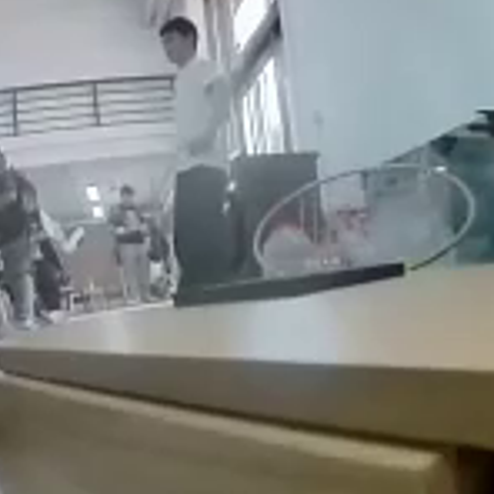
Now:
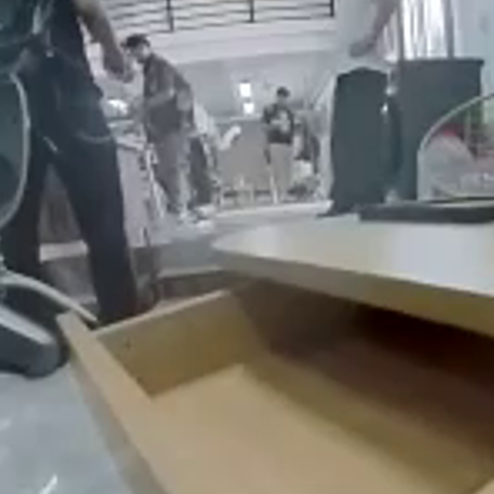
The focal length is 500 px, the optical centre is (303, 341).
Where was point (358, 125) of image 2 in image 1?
[200, 221]
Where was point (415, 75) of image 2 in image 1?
[254, 170]
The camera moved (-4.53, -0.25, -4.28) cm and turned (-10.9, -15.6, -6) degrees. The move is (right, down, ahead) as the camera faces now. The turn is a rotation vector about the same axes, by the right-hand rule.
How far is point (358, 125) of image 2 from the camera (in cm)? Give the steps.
Match in image 1: (200, 221)
Lens distortion: too large to triangulate
Estimated depth ≈ 245.3 cm
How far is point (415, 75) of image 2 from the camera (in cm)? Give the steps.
Match in image 1: (254, 170)
Lens distortion: too large to triangulate
Estimated depth ≈ 248.1 cm
